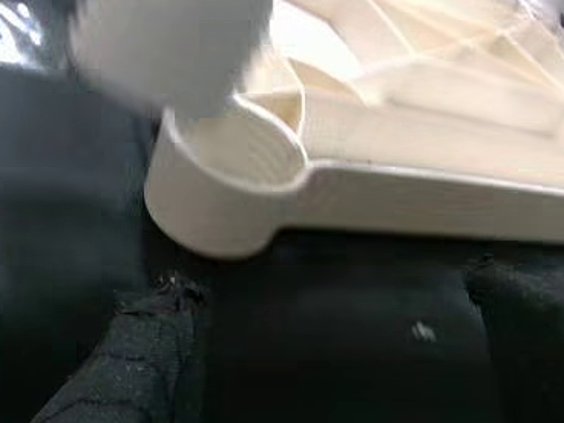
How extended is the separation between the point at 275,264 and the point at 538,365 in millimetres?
140

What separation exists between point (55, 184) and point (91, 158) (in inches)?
0.74

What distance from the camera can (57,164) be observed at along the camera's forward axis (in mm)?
203

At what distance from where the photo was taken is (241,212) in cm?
19.4

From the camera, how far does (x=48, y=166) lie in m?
0.202

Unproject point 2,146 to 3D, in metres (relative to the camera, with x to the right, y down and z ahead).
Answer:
(-0.088, -0.020, 0.199)

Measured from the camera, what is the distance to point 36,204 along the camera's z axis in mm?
188

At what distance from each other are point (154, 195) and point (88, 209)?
22mm

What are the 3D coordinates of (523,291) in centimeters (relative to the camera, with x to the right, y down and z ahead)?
(3.4, 1.1, 8.7)

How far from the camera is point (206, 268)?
7.81 inches

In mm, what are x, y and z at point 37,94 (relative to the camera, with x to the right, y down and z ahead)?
(-86, -41, 224)

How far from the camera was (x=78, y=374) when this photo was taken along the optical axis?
0.238 ft

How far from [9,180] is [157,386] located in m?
0.140

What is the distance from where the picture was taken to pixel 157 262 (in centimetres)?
19.3

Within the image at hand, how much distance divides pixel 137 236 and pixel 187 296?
11.0 centimetres

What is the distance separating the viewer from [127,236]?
196 millimetres

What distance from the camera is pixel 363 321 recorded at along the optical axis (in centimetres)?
21.2
